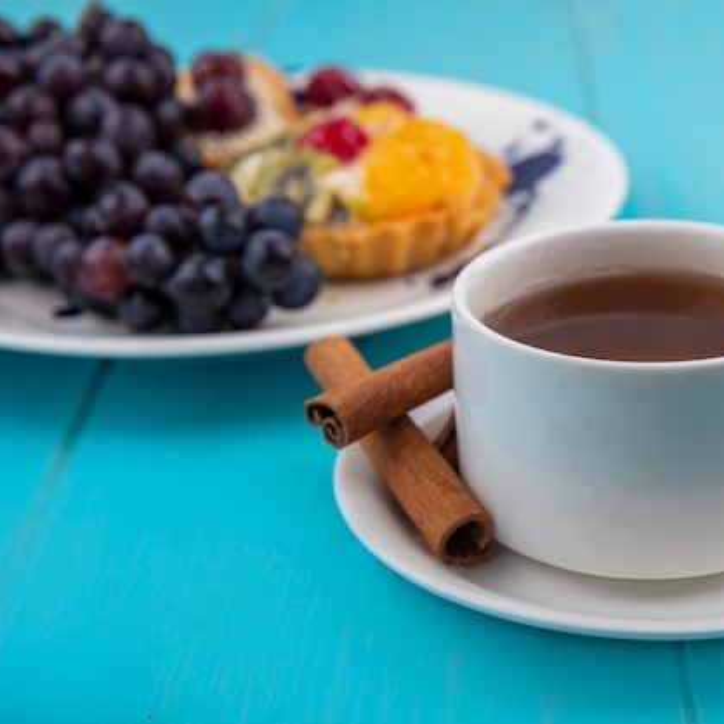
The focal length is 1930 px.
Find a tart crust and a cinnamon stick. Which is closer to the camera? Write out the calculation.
Tart crust: at (407, 233), depth ≈ 59.8 cm
Cinnamon stick: at (410, 466), depth ≈ 45.3 cm
Depths: 45.3 < 59.8
Closer to the camera: cinnamon stick
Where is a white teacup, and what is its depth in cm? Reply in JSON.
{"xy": [665, 415], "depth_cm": 41.3}
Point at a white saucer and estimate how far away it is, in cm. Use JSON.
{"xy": [709, 606], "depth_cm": 42.7}
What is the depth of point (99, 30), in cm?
61.3
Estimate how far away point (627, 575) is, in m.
0.429
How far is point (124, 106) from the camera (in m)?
0.595
